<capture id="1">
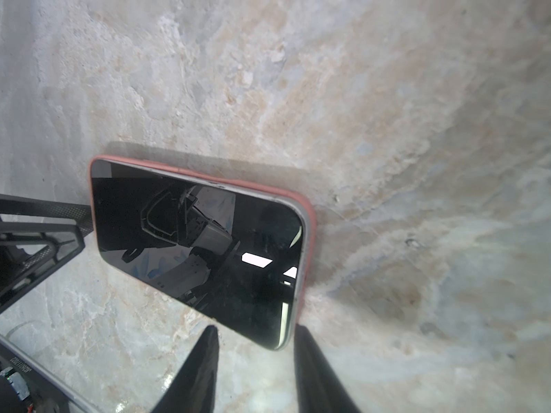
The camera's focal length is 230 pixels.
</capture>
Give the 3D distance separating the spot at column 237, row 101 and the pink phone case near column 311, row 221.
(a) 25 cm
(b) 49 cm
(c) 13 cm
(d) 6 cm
(d)

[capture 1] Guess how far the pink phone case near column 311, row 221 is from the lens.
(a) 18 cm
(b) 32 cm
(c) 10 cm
(c)

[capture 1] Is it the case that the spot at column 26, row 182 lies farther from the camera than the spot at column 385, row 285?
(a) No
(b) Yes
(b)

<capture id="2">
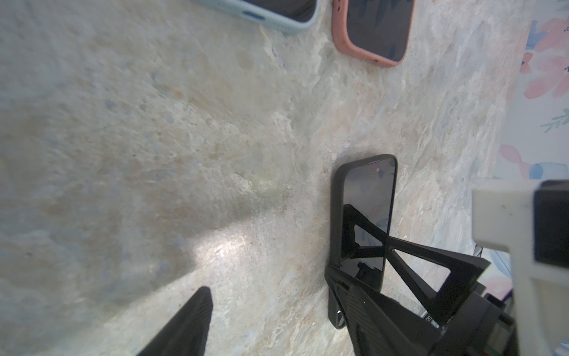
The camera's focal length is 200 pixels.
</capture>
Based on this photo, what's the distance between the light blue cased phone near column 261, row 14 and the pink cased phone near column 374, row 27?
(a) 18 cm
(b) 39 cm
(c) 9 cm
(c)

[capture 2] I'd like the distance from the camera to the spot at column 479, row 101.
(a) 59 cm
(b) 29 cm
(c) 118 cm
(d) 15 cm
(b)

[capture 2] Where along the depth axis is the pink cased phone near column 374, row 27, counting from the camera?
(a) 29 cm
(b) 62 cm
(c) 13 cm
(c)

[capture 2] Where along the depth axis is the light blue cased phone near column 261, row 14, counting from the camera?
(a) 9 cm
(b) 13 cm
(a)

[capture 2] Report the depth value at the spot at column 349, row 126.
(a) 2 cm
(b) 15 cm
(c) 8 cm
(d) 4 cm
(b)

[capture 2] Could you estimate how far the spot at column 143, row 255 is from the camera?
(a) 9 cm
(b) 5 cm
(a)

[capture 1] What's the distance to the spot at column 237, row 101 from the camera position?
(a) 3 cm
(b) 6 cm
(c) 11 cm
(c)

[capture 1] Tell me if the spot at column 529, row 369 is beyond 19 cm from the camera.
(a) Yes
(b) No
(b)

